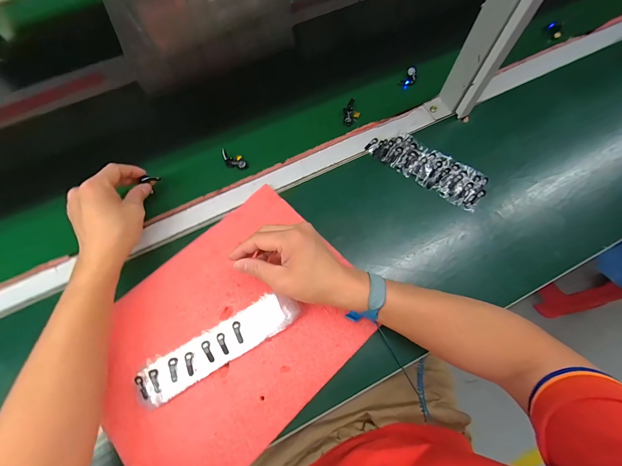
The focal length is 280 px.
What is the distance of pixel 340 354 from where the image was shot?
35.6cm

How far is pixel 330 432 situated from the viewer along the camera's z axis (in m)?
0.471

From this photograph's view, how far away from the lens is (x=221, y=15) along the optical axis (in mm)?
471

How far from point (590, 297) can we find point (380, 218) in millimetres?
910

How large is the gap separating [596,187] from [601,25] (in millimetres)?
355

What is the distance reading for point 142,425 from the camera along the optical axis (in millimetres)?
332

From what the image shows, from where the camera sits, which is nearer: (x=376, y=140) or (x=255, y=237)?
(x=255, y=237)

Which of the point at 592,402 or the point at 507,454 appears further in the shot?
the point at 507,454

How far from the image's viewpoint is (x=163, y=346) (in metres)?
0.366

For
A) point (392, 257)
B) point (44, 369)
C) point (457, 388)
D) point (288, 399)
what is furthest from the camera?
point (457, 388)

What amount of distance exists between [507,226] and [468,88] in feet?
0.733

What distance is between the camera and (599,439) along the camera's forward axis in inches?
8.65

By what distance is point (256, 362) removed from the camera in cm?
35.5

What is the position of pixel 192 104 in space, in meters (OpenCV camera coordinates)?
(-0.231, -0.251, 0.554)

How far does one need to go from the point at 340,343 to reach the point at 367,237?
0.157 m

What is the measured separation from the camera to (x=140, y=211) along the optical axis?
0.386 metres

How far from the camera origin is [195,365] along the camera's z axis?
0.338m

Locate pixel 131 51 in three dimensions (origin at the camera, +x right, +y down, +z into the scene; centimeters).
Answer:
(-29.7, -30.1, 47.1)

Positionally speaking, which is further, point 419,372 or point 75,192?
point 419,372

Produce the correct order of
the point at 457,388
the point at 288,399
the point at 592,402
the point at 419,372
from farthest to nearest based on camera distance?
the point at 457,388, the point at 419,372, the point at 288,399, the point at 592,402

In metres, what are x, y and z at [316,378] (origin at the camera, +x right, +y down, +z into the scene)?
(0.007, 0.178, 0.346)

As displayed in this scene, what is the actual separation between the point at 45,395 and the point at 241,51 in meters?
0.579

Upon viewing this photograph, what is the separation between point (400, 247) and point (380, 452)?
0.277 m
